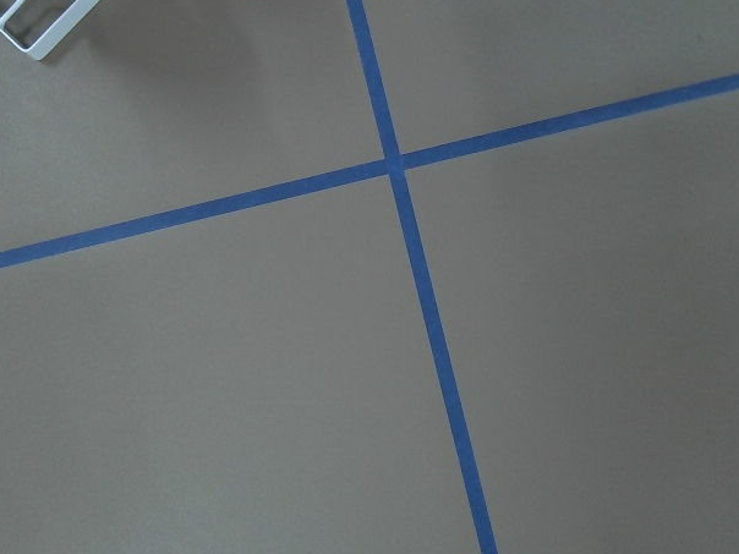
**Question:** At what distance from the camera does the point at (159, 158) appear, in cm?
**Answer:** ~35.6cm

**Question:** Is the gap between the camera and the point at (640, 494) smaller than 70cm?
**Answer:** yes

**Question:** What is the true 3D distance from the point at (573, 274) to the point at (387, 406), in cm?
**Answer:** ~14.2cm

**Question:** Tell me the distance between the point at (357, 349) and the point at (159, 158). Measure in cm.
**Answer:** ~17.3cm

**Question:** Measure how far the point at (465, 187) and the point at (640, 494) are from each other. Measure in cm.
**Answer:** ~21.9cm

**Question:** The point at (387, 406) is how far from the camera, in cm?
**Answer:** ~35.6cm

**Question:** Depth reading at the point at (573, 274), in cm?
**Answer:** ~35.4cm

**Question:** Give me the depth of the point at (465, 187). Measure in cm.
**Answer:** ~35.4cm

